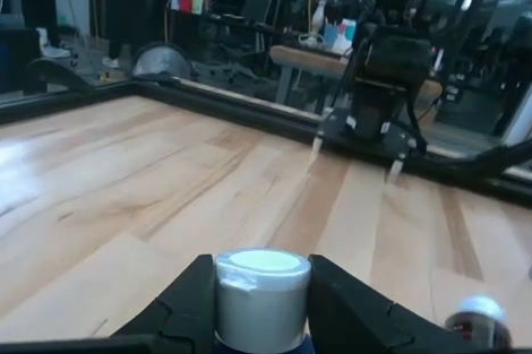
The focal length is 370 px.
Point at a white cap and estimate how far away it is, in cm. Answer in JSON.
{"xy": [263, 275], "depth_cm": 9.1}
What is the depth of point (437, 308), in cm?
25.1
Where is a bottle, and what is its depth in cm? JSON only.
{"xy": [477, 321], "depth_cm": 19.7}
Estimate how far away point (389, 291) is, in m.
0.259
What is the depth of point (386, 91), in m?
0.459
